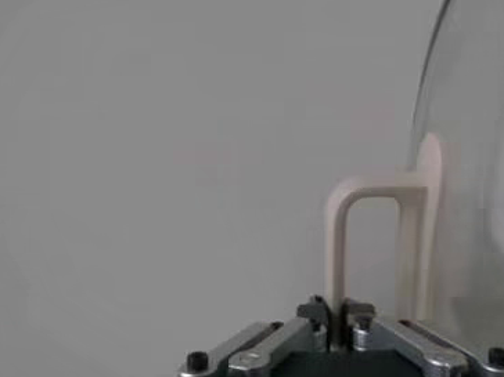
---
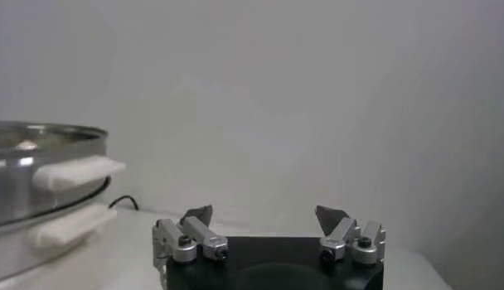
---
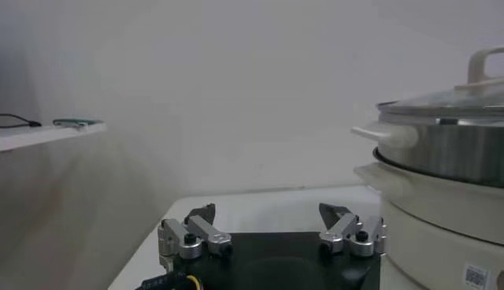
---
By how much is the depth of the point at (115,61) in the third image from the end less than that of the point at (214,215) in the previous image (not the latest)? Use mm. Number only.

83

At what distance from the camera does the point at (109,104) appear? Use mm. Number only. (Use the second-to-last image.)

658

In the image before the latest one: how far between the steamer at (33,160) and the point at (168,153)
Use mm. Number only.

367

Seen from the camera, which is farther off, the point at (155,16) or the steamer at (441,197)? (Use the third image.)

point at (155,16)

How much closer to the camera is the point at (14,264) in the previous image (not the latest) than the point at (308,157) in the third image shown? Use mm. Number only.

402

